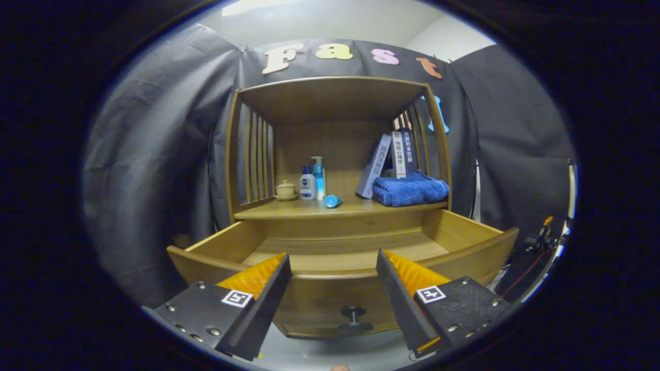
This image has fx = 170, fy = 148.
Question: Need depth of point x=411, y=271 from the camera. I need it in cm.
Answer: Around 10.1 centimetres.

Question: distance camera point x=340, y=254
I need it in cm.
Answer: Its depth is about 38.3 centimetres.

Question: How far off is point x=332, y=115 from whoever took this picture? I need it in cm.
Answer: 60.6 centimetres.

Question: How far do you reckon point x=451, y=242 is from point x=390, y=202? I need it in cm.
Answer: I get 19.3 centimetres.

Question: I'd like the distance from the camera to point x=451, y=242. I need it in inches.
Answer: Around 12.1 inches.

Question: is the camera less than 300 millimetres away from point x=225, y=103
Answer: nope

